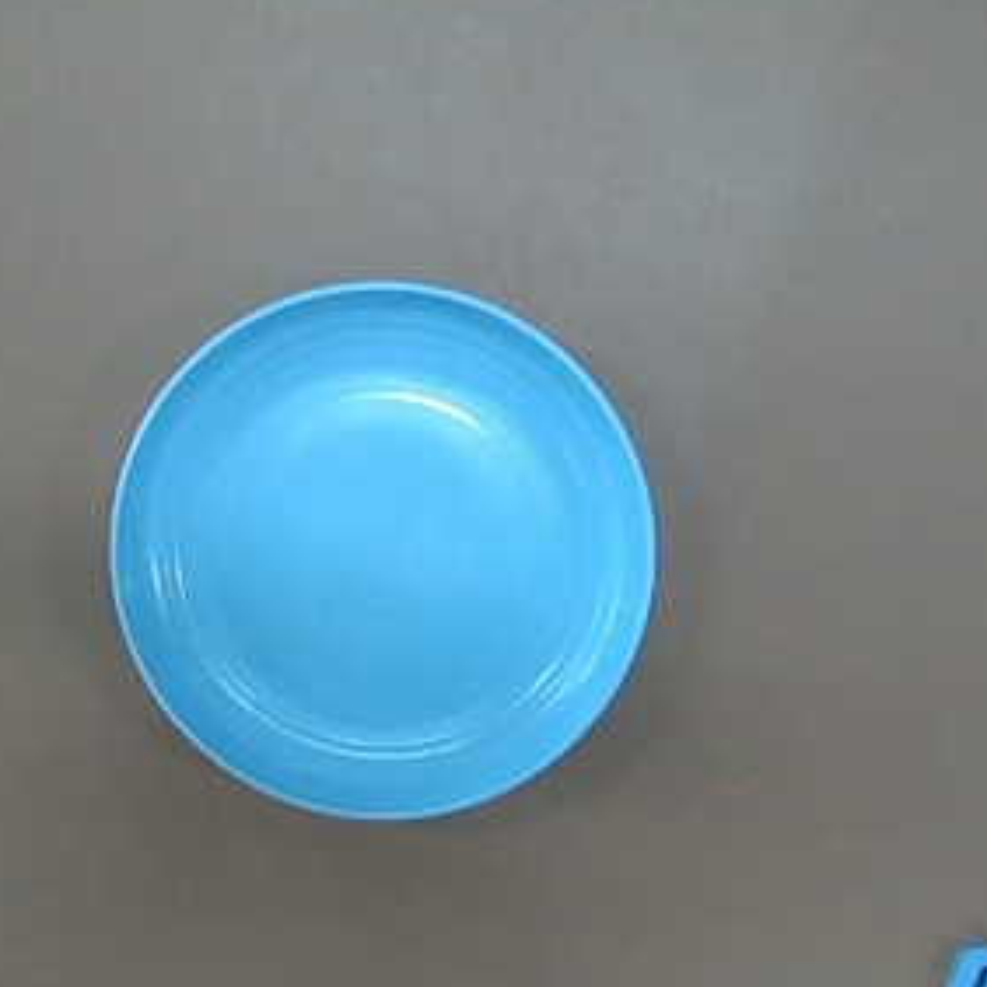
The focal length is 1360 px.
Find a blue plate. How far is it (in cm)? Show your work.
Location: (386, 519)
Edges: (113, 551), (652, 551)
Size in pixels = 652 − 113 = 539 px
True size ≈ 19.5 cm
Depth = focal length × true size ÷ size in pixels = 1360 × 19.5 ÷ 539 = 49.2 cm
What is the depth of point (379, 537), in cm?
50.7
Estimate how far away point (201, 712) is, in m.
0.509
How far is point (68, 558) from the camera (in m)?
0.521
